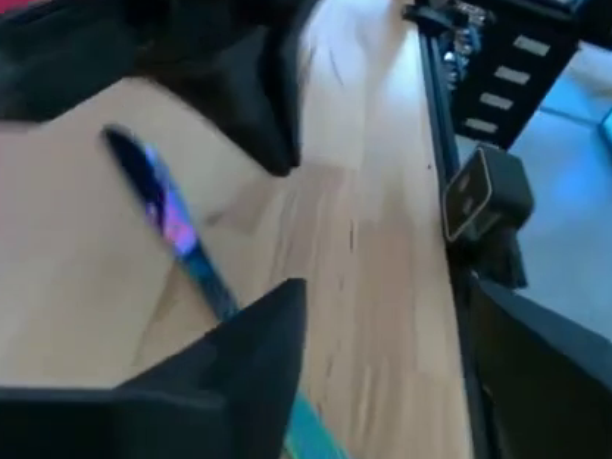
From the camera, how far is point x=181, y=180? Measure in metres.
Depth: 0.263 metres.
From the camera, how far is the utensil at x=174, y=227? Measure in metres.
Depth: 0.240 metres.
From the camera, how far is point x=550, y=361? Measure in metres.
Depth: 0.068 metres.
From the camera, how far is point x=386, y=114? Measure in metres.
Depth: 0.359 metres.
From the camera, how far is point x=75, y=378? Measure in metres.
Depth: 0.181 metres.
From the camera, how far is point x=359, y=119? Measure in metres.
Depth: 0.345 metres.
